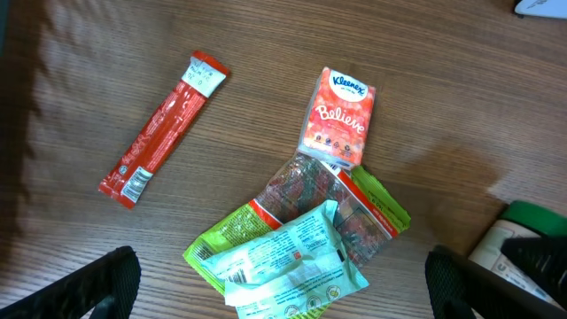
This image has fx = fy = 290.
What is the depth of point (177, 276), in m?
0.275
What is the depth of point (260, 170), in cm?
27.3
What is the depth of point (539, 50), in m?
0.293
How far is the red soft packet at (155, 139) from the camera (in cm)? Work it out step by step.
Real size ≈ 15.3 cm
Edge pixels: (114, 198), (214, 58)
Size in pixels = √((214 − 114)² + (198 − 58)²) = 172 px
Depth = focal length × real size ÷ size in pixels = 290 × 15.3 ÷ 172 = 25.8 cm
